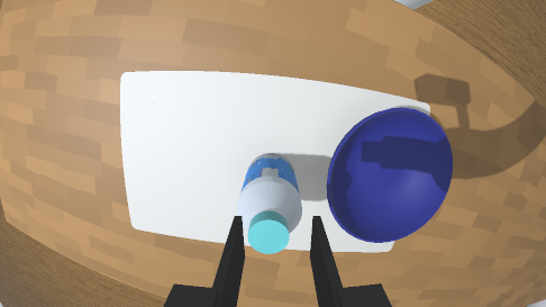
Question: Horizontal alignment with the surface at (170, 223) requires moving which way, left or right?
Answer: left

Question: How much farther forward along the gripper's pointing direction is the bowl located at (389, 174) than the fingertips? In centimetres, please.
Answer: 18 cm

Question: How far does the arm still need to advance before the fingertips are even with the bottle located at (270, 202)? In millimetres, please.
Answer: 73 mm

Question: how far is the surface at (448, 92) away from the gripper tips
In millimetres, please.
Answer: 299 mm

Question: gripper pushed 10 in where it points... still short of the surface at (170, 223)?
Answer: no

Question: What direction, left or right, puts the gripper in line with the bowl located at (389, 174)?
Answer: right

